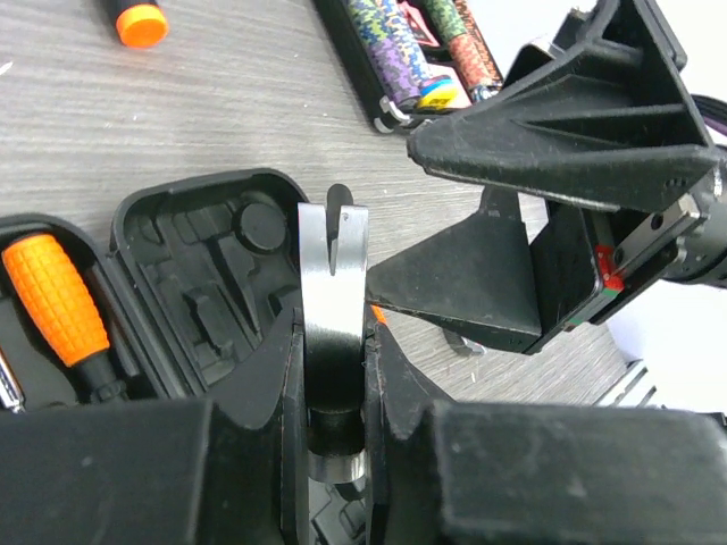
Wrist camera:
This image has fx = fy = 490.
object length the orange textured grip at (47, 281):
62 mm.
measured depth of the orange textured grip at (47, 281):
223 mm.
